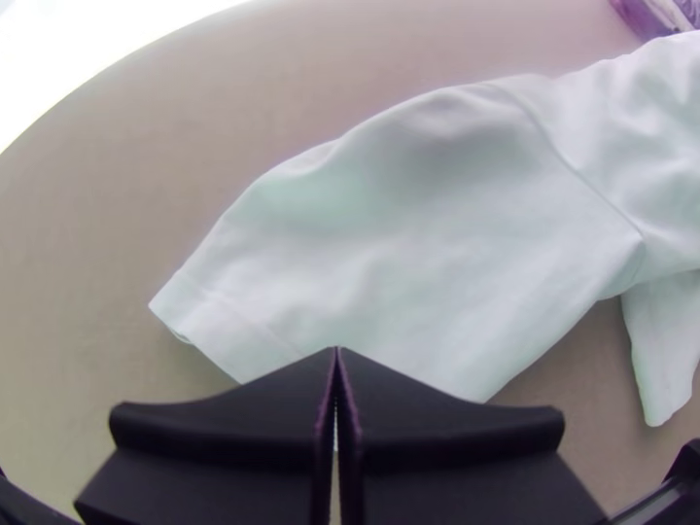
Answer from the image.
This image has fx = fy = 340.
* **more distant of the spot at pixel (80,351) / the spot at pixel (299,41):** spot at pixel (299,41)
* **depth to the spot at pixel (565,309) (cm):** 13.4
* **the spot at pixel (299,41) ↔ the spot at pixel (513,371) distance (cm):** 26.5
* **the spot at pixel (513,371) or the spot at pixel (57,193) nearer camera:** spot at pixel (513,371)
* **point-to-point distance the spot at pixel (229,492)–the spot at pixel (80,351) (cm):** 20.8
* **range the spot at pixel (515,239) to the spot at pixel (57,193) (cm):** 33.0
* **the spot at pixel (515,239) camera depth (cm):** 15.6
